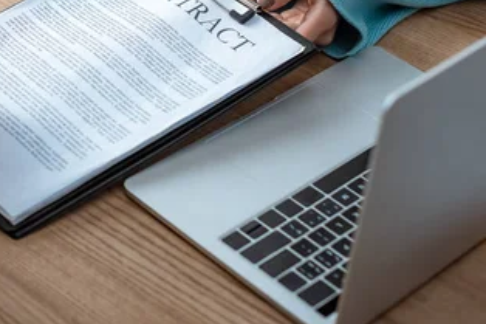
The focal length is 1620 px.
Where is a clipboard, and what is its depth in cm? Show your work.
Location: (164, 138)
Edge pixels: (10, 234), (260, 8)
Apparent size = √((260 - 10)² + (234 - 8)²) = 337 px
Actual size ≈ 26.4 cm
Distance = focal length · actual size / apparent size = 1620 · 26.4 / 337 = 126.9 cm
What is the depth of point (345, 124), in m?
1.290
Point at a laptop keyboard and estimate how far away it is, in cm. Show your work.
Location: (308, 234)
Edge pixels: (276, 278), (370, 149)
Apparent size = √((370 - 276)² + (278 - 149)²) = 160 px
Actual size ≈ 11.8 cm
Distance = focal length · actual size / apparent size = 1620 · 11.8 / 160 = 119.5 cm
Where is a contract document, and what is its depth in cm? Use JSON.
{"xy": [106, 75], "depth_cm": 132.2}
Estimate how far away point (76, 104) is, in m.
1.298
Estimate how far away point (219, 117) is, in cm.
130.0
